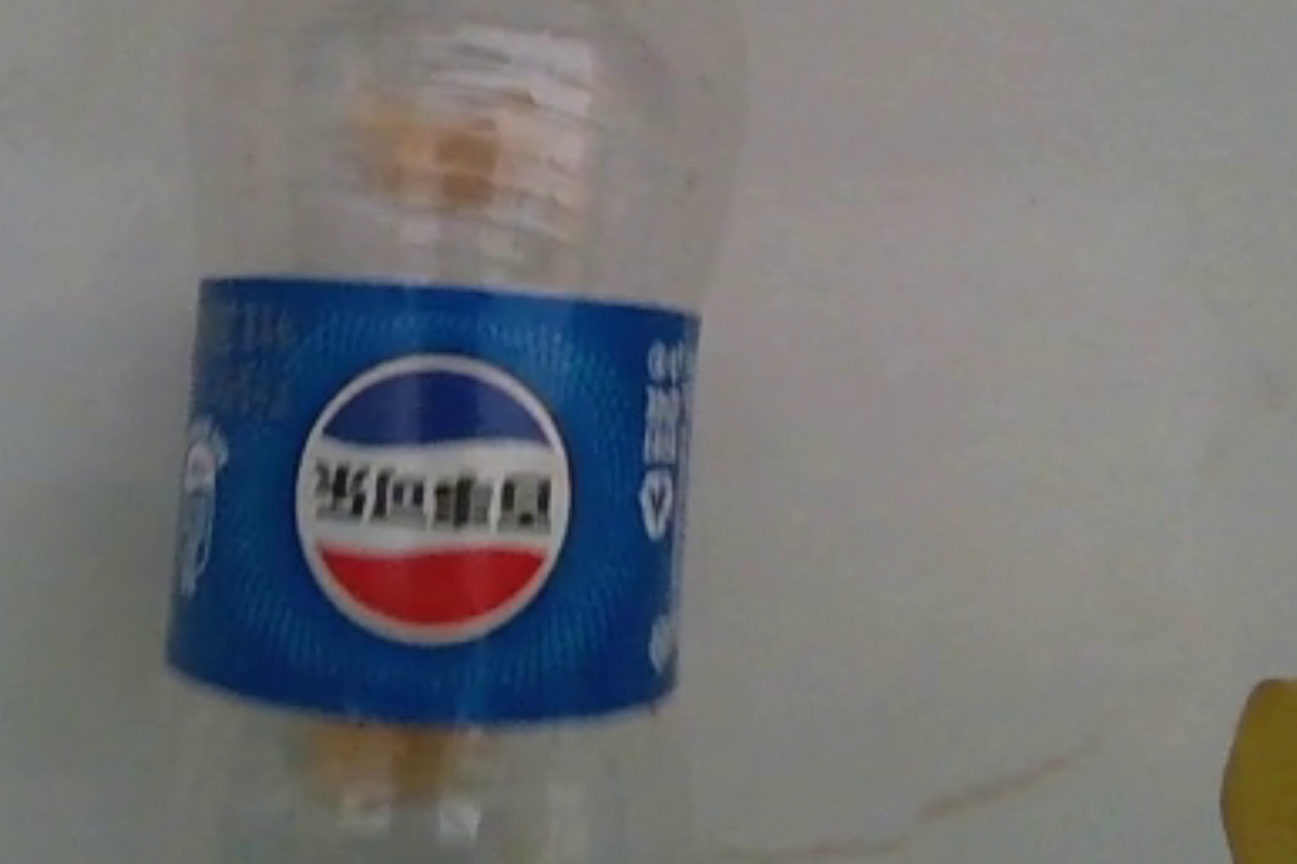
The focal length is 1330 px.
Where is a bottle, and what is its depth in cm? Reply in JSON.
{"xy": [465, 105], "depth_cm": 12.9}
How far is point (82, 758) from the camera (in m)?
0.171
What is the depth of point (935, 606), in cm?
19.5
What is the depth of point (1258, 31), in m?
0.212
